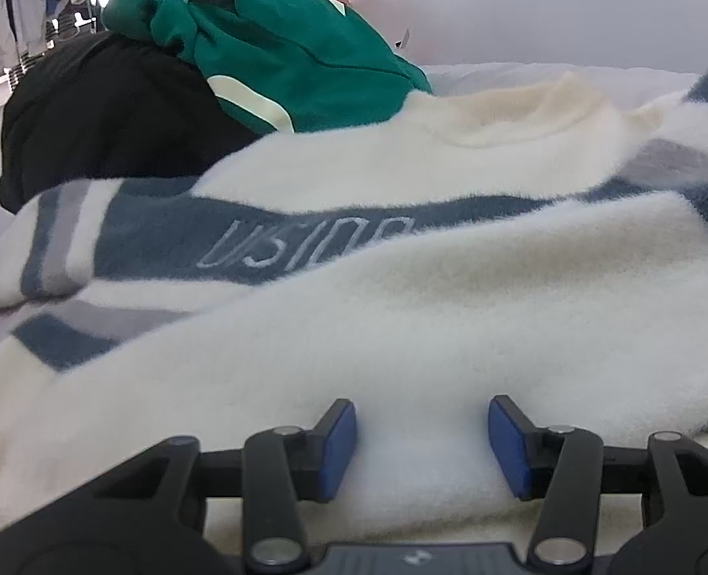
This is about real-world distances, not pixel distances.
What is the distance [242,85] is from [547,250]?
0.361m

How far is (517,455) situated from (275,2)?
0.518m

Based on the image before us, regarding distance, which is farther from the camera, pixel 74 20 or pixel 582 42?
pixel 582 42

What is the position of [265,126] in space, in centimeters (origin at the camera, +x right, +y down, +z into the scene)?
(-8.6, -15.0, 43.3)

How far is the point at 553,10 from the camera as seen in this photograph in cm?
133.8

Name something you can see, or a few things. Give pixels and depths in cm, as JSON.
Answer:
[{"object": "green garment", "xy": [282, 49], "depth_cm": 45.2}]

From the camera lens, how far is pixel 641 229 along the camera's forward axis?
16.0 cm

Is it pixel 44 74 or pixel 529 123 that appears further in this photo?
pixel 44 74

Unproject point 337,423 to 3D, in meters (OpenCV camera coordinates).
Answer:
(-0.004, 0.033, 0.113)

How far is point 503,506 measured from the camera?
0.361ft

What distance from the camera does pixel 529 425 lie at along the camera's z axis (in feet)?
0.327

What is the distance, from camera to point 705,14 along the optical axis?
1.001 m

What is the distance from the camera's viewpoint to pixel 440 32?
166.7 cm

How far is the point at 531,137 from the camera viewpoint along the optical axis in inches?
12.55

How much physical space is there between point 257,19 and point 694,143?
42.5 cm

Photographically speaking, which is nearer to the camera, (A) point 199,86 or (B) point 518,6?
(A) point 199,86

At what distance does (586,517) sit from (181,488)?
2.57 inches

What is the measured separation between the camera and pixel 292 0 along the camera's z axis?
47.7cm
